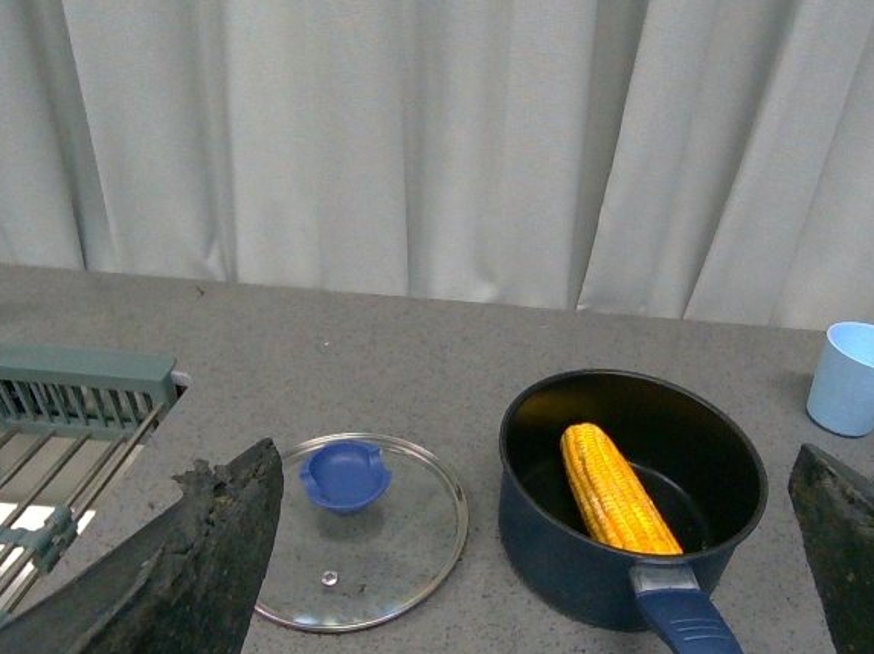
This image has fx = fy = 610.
How should I move, left or right, to get my gripper in line with the pot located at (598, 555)? Answer: right
Teleop question: on the wrist feed, do I drive up or down to aim at the pot? Answer: down
How far should I advance the hand so its fingertips are level with the pot? Roughly is fine. Answer: 15 centimetres
